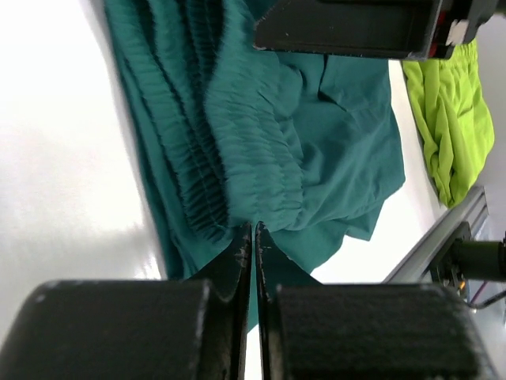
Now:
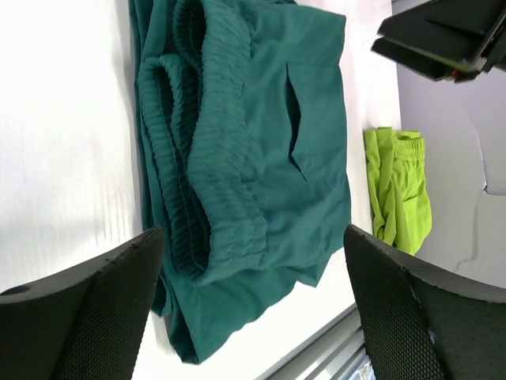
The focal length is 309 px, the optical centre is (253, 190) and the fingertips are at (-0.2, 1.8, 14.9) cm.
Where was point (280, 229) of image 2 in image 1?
[318, 180]
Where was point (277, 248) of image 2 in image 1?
[318, 202]
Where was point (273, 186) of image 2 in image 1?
[307, 126]
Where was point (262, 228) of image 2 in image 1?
[295, 177]
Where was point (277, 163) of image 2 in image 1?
[309, 98]
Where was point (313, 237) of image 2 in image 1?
[359, 181]
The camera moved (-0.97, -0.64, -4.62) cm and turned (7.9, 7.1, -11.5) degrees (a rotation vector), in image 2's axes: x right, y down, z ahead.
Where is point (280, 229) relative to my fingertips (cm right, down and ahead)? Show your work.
In image 1: (318, 180)
Lens distortion: too large to triangulate
Estimated depth: about 24.3 cm
Right of the camera = (x - centre x) * depth / focal length = (280 - 253) * 24.3 / 309 = 2.1 cm
Down from the camera = (y - centre y) * depth / focal length = (229 - 190) * 24.3 / 309 = 3.1 cm
From the fingertips = (right, down, depth) - fingertips = (2.1, 3.1, 24.3) - (-0.2, 1.8, 14.9) = (2.3, 1.3, 9.4) cm
Between the fingers? no
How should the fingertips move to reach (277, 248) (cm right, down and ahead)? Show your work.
In image 1: (318, 202)
Lens distortion: small
Corrected for the turn = (318, 202) rotated by (-7.9, -7.1, 11.5) degrees = (272, 253)
Disparity in x = 272 - 277 = -5 px, too small to triangulate
Estimated depth: about 23.7 cm
Right of the camera = (x - centre x) * depth / focal length = (277 - 253) * 23.7 / 309 = 1.8 cm
Down from the camera = (y - centre y) * depth / focal length = (248 - 190) * 23.7 / 309 = 4.4 cm
From the fingertips = (right, down, depth) - fingertips = (1.8, 4.4, 23.7) - (-0.2, 1.8, 14.9) = (2.0, 2.6, 8.8) cm
Between the fingers? no
